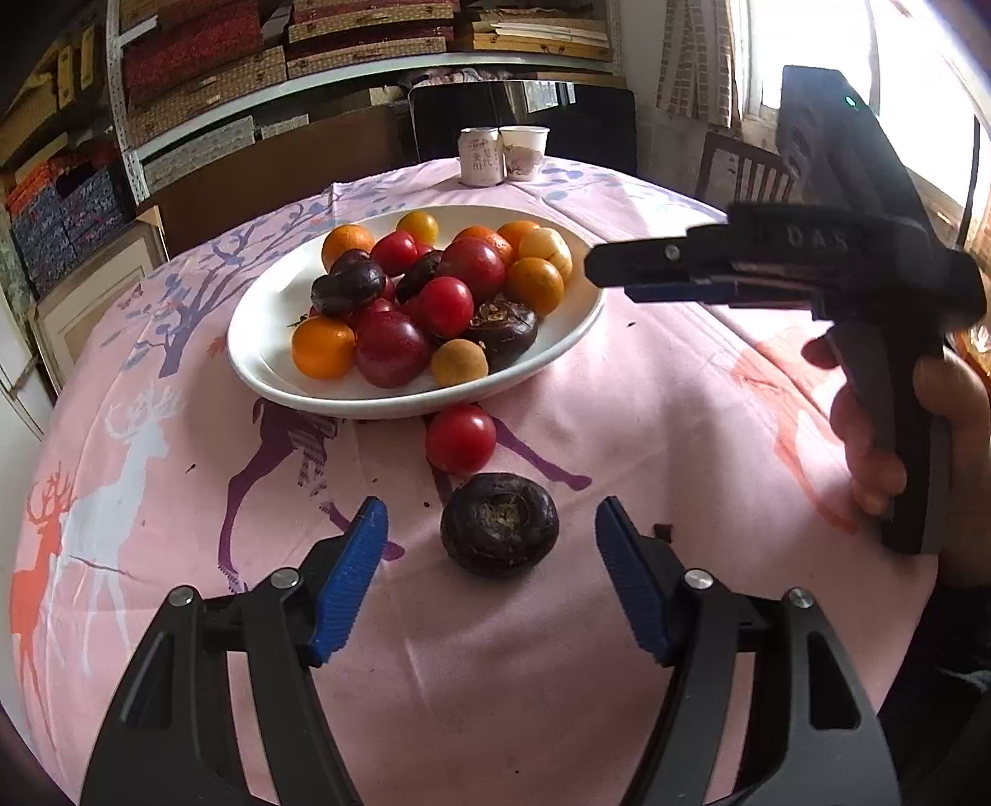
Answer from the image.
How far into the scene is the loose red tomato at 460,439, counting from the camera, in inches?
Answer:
6.1in.
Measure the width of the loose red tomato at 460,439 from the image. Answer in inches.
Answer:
1.2in.
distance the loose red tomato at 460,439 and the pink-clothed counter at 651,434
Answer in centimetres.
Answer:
9.4cm.
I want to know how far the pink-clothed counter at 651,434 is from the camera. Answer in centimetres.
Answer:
17.6cm.
